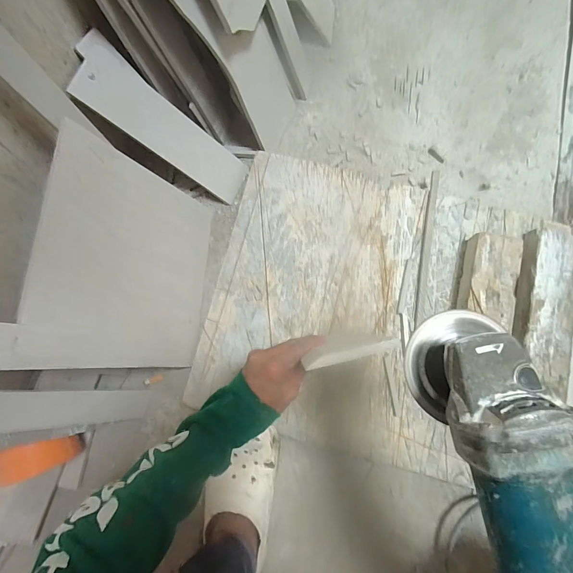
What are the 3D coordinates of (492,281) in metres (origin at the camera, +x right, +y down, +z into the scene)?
(0.334, -0.008, 0.539)

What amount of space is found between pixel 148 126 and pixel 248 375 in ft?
1.480

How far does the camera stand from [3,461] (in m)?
0.415

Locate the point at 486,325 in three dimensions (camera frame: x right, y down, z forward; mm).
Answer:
(173, 34, 289)

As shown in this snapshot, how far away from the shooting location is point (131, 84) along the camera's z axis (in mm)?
525

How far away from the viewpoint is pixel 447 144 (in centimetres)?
67.6

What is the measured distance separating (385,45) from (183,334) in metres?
0.751

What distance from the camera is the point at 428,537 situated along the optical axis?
54.2 centimetres

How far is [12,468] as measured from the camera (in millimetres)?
433

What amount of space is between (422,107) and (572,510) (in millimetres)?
725

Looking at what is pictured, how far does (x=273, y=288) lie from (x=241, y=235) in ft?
0.379

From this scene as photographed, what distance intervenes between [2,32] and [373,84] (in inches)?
24.85

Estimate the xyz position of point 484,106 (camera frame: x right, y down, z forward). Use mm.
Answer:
(415, -376, 698)

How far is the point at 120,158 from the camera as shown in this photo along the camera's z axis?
47.2 centimetres

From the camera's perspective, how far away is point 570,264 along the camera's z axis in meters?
0.550

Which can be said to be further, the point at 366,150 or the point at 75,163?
the point at 366,150

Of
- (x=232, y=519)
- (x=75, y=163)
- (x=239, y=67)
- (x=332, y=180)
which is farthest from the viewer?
(x=332, y=180)

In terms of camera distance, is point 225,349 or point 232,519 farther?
point 225,349

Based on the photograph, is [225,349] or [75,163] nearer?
[75,163]

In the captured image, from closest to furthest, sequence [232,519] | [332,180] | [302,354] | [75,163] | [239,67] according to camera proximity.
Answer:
[302,354] < [75,163] < [232,519] < [239,67] < [332,180]

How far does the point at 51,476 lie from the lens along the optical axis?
1.773ft

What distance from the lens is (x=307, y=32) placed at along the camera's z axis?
2.274 ft

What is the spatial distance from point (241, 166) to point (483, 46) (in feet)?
1.997
